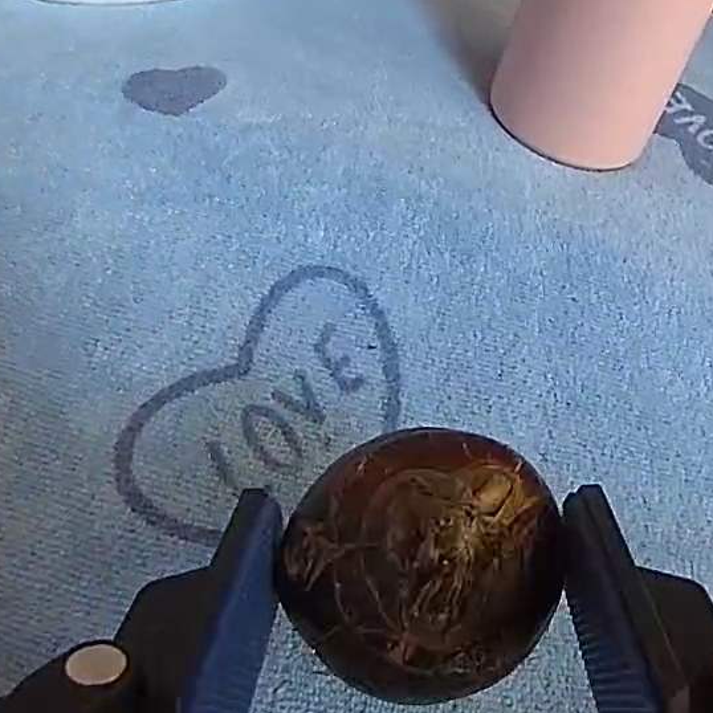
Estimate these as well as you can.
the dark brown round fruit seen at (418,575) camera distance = 4.1 inches.
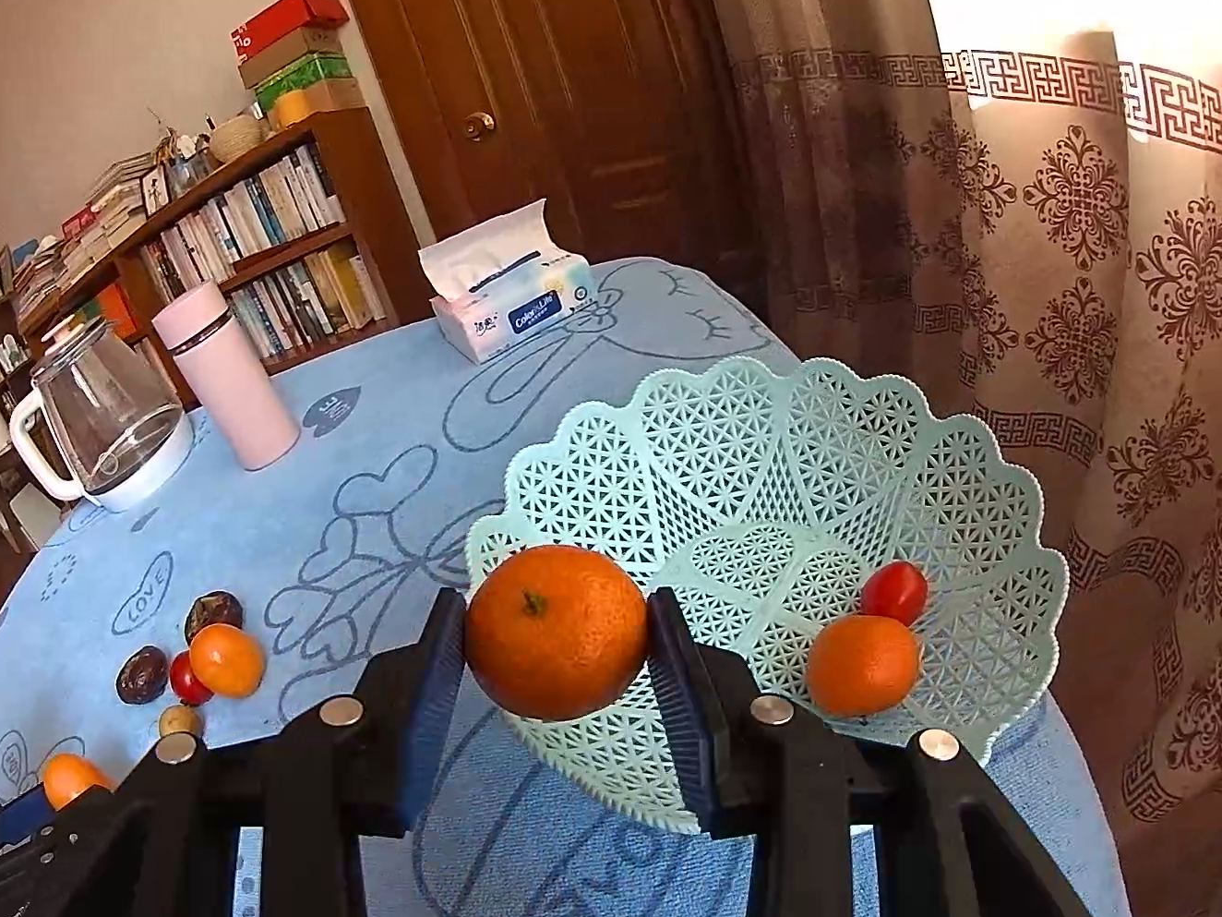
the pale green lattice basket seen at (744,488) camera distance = 10.1 inches.
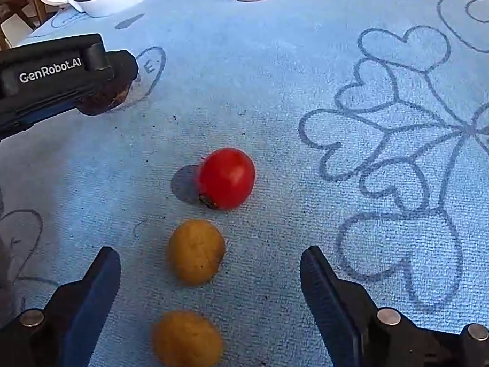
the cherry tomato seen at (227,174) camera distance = 5.8 inches.
